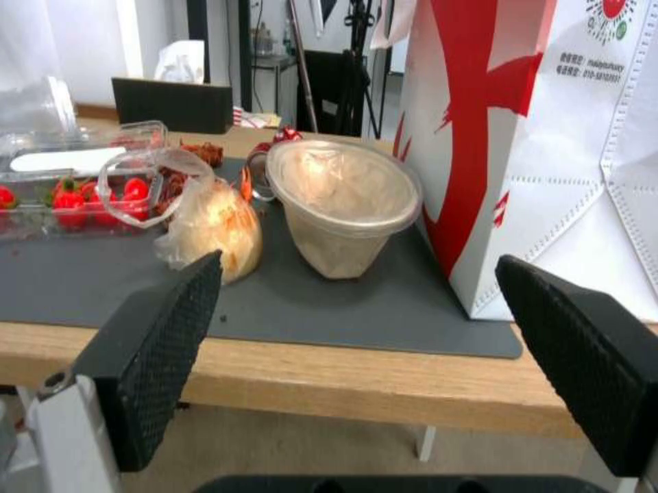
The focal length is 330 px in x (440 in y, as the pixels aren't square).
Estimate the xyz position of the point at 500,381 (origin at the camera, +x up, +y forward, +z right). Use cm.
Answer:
(-6.8, 23.0, 11.9)

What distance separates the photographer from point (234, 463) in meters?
1.08

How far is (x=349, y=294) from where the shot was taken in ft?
0.98

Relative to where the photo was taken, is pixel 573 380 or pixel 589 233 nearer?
pixel 573 380

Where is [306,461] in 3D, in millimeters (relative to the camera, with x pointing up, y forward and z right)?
(-530, 1111, -76)

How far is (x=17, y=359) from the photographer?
22.0 centimetres

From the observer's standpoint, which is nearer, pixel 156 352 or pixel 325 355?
pixel 156 352

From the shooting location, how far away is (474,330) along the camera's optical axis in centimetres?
27.2

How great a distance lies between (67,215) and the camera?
331 millimetres

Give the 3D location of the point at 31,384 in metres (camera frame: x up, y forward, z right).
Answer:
(-0.068, 0.225, -0.202)

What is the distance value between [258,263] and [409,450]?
41.43 inches

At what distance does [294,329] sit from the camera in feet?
0.85

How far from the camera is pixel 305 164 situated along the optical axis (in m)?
0.40

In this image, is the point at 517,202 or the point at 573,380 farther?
the point at 517,202

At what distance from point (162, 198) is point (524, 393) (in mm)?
385

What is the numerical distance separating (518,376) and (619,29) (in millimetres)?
185

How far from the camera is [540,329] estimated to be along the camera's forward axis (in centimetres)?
9.8

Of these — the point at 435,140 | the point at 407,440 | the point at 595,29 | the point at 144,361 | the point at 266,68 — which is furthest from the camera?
the point at 266,68

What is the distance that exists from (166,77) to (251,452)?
2.921ft

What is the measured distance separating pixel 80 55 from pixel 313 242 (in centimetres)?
79.0

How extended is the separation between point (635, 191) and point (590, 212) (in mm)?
37

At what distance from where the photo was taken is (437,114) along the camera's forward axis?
339 millimetres

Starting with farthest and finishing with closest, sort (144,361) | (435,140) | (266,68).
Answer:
(266,68) → (435,140) → (144,361)
